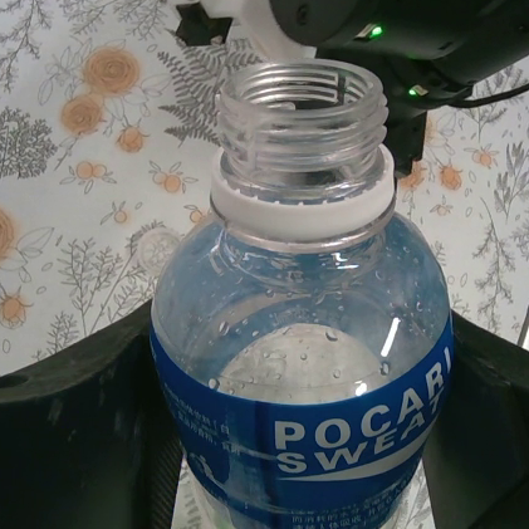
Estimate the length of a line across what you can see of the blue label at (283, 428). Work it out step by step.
True span ≈ 4.7 cm
Endpoints: (179, 432), (431, 423)
Span in the image = √((431 - 179)² + (432 - 423)²) = 252 px
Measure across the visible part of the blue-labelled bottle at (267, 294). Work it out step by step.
True span ≈ 5.6 cm
Endpoints: (156, 294), (446, 294)
Span in the image = 446 - 156 = 290 px
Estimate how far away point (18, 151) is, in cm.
34.0
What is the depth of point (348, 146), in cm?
6.9
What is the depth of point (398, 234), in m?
0.092
